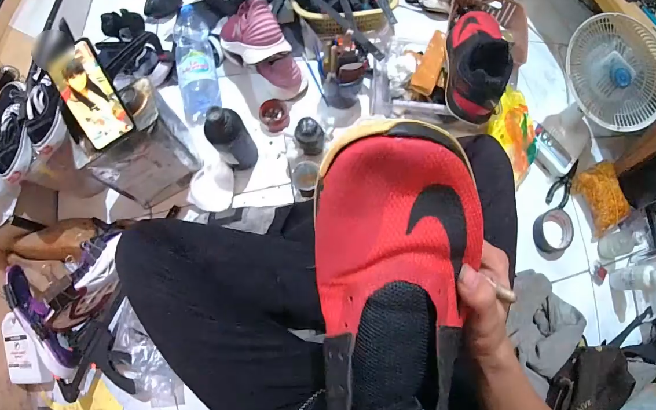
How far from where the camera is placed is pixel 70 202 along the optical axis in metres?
0.665

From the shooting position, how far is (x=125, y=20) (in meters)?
0.693

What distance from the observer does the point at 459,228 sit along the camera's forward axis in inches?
7.67

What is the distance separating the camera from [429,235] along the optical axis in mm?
193

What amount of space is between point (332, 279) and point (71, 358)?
2.069 feet

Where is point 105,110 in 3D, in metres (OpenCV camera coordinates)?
(-0.310, -0.141, 0.419)

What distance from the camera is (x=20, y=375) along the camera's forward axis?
1.596ft

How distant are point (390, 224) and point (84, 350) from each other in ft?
2.137

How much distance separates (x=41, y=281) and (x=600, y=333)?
1240mm

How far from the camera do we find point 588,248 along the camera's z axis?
24.58 inches

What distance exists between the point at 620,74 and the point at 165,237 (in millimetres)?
796

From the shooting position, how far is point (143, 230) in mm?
468

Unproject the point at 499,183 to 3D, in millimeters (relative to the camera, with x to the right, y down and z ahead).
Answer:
(227, -32, 432)

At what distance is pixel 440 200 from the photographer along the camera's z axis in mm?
188

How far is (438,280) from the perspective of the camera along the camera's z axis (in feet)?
0.663

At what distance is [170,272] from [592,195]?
800mm

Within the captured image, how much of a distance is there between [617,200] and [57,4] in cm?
155.1

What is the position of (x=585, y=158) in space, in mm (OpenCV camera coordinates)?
(592, -121, 655)
